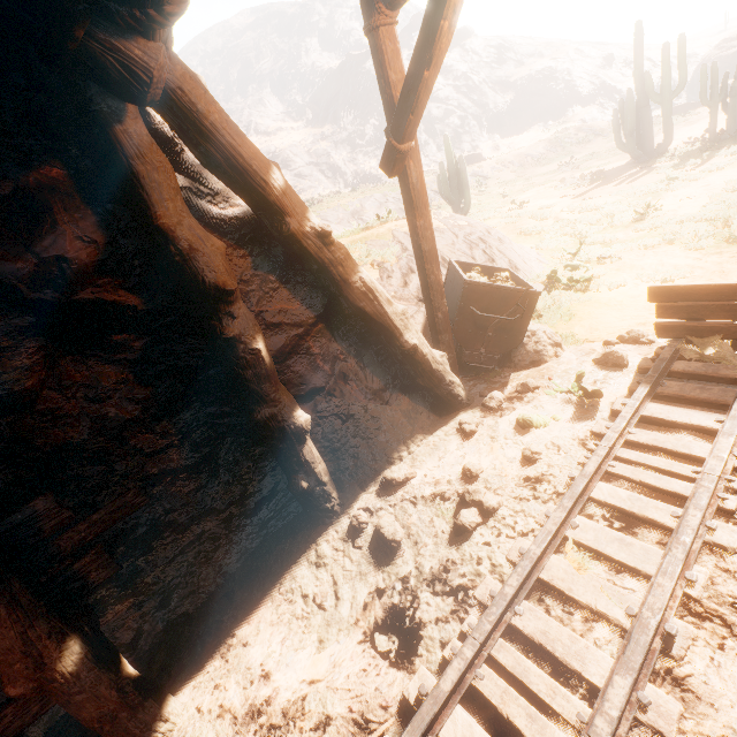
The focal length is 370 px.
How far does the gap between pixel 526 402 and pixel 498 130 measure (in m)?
49.7

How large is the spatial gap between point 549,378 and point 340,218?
21978mm

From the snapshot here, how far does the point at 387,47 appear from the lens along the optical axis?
11.4 ft

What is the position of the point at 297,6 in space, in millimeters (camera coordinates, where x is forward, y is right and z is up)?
(70812, -13609, 69595)

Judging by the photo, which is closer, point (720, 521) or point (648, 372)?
point (720, 521)

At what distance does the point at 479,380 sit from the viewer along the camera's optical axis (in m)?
5.18

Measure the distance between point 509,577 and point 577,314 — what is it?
17.1 feet

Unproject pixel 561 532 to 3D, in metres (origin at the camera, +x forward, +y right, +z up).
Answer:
(2.86, 1.50, -1.27)

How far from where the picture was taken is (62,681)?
2180mm

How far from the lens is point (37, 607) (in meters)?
2.11

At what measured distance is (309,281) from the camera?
3.53m

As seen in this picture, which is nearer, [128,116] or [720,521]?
[128,116]

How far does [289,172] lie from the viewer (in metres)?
47.8

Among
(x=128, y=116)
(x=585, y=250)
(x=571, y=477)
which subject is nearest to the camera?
(x=128, y=116)

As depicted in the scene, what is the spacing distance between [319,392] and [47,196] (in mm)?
2459

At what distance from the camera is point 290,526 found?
377cm

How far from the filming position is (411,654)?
258 centimetres

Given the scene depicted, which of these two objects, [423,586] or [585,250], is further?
[585,250]

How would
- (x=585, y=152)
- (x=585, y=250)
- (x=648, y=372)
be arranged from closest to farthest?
(x=648, y=372) < (x=585, y=250) < (x=585, y=152)

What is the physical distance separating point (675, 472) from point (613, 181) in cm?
1798

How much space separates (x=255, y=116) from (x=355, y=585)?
74755mm

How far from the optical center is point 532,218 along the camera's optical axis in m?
13.7

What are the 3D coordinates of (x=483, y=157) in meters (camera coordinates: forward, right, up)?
(32.38, 10.07, 18.57)
